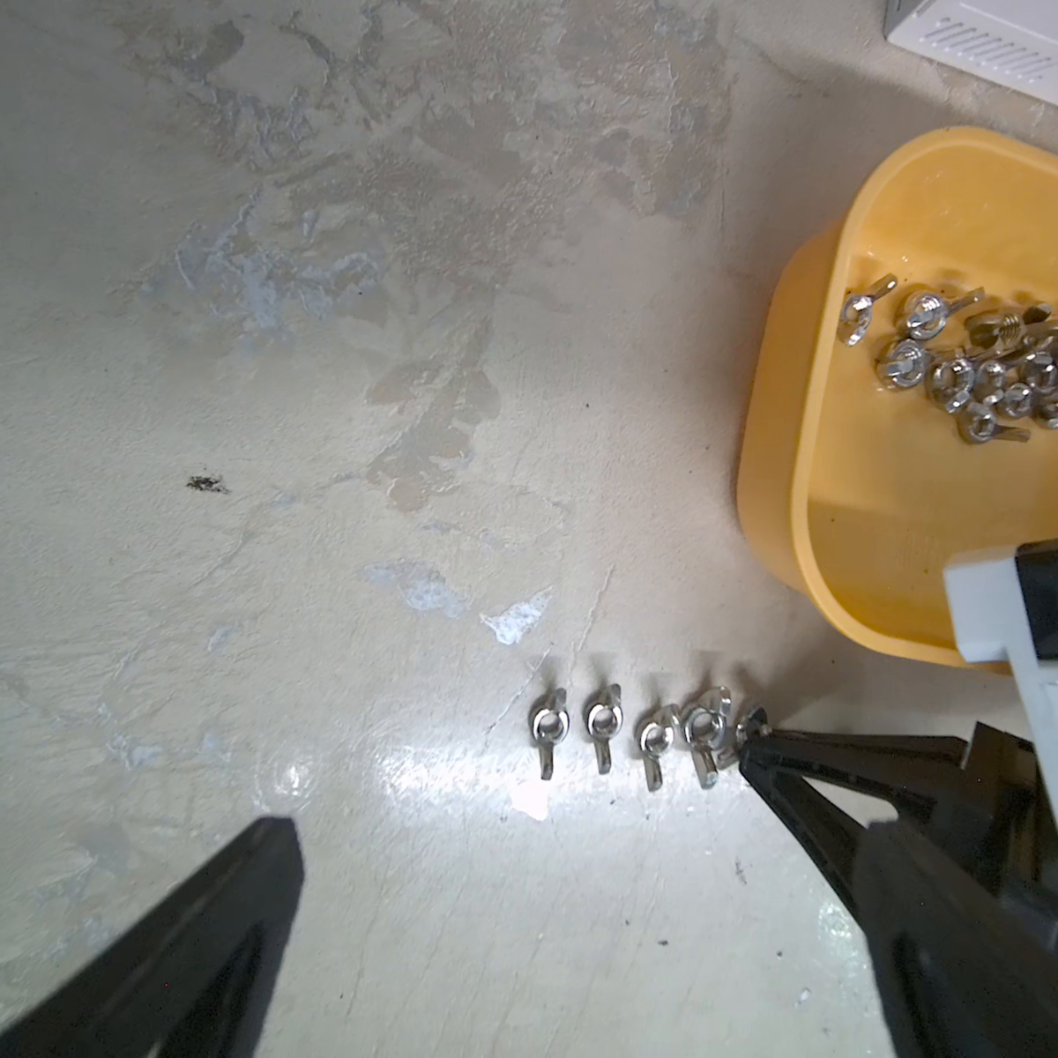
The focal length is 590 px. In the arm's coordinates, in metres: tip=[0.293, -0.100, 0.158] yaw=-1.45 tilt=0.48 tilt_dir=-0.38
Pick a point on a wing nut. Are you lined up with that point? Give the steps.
Wing nut: at (752, 718)
Spot straight below the gripper: (497, 630)
Error right in the image ≈ 0.111 m
Error up in the image ≈ -0.043 m
Image right, in the arm's axes = (cos(yaw), sin(yaw)) = (cos(-1.45), sin(-1.45)) = (0.121, -0.993)
Image up, in the arm's axes = (-sin(yaw), cos(yaw)) = (0.993, 0.121)
Move = error right · image right + error up · image up = 0.111 · (0.121, -0.993) + (-0.043) · (0.993, 0.121) = (-0.029, -0.115) m
Target = tip + move = (0.293, -0.100) + (-0.029, -0.115) = (0.264, -0.215) m
Length of the move = √((-0.029)² + (-0.115)²) = 0.119 m
Lined up (within 0.02 m)? 0.119 ≥ 0.02, so no
